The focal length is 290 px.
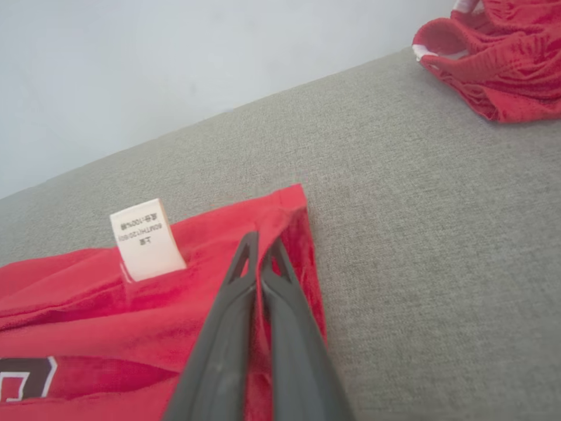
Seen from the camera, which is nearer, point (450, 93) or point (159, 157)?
point (450, 93)

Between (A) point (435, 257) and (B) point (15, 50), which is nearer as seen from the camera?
(A) point (435, 257)

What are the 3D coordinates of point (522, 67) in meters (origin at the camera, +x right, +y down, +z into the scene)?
(0.132, -0.078, 0.161)

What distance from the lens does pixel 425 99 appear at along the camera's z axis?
225 millimetres

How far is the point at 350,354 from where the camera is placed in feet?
0.368

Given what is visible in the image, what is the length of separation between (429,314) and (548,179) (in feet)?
0.316

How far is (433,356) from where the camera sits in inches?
4.10

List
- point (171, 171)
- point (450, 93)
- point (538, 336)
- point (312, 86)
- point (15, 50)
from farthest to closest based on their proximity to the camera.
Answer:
point (15, 50) → point (312, 86) → point (171, 171) → point (450, 93) → point (538, 336)

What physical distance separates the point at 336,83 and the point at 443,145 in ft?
0.531

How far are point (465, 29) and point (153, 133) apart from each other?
51.3 centimetres

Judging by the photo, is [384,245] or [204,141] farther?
[204,141]

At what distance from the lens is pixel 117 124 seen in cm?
54.9

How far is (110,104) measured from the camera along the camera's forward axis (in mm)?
527

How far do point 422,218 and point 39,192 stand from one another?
0.409 m

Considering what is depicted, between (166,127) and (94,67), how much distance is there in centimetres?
14.4

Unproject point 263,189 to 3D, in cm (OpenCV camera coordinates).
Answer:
(-1.2, -1.4, 20.2)

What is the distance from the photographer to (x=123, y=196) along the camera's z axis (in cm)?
25.9

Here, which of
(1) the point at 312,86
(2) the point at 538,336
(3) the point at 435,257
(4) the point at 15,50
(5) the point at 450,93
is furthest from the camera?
(4) the point at 15,50

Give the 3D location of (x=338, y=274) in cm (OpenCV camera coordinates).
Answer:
(2.8, 3.1, 13.8)

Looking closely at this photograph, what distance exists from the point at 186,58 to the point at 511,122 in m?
0.468

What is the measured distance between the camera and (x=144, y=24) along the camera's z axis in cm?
45.2

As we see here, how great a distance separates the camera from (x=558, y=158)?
5.88 inches

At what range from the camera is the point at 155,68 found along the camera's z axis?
1.614 ft
